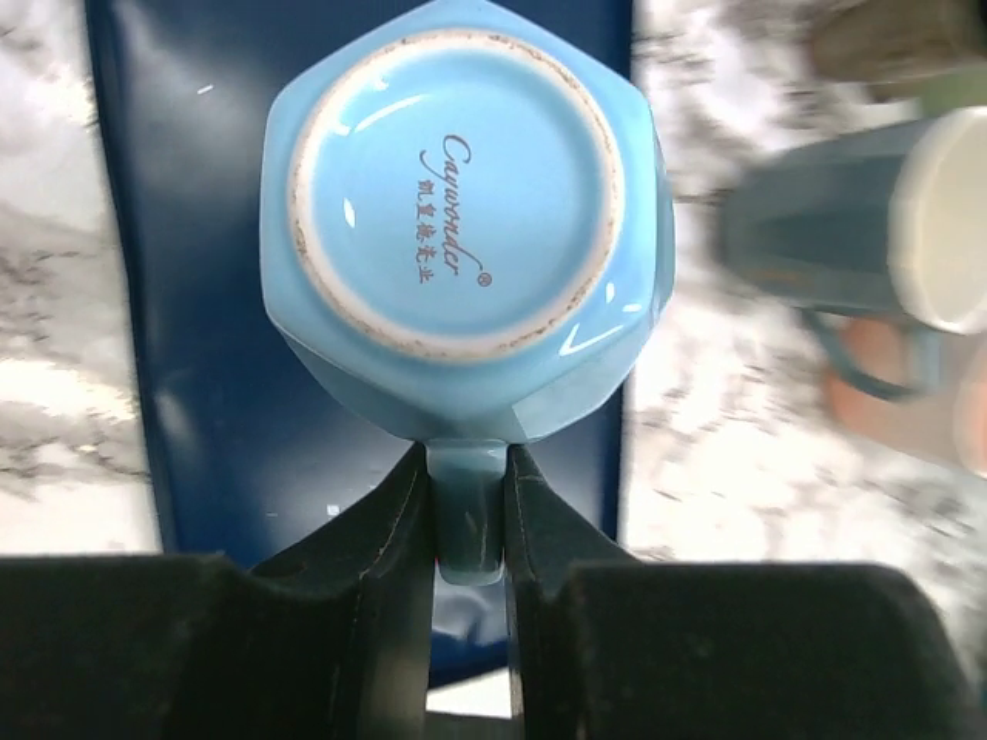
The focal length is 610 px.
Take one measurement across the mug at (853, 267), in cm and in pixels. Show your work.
Real size ≈ 11.3 cm
Opposite edges: (853, 134), (853, 386)
Apparent size = 386 - 134 = 252 px
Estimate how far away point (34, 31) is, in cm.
19.8
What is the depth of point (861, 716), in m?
0.029
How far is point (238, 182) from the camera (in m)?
0.229
